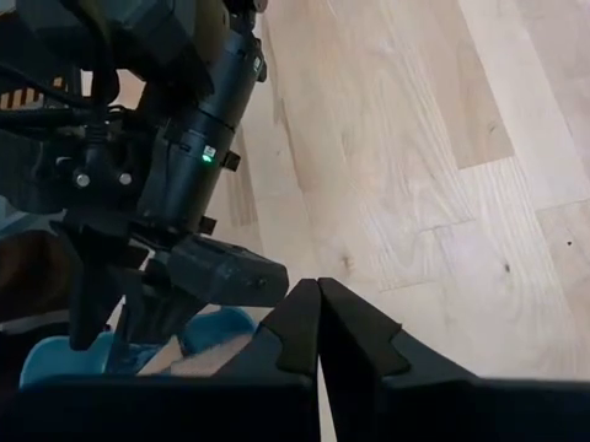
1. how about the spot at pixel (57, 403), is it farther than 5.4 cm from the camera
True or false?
False.
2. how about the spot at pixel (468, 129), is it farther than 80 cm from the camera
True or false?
False.
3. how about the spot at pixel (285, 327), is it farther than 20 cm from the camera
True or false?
False.
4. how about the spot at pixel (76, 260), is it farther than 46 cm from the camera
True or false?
False.
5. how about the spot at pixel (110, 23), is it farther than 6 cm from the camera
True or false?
True.
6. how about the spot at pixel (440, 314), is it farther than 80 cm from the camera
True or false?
False.
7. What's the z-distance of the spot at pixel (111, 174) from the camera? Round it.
19 cm.
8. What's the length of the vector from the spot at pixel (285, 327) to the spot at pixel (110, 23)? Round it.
13 cm.
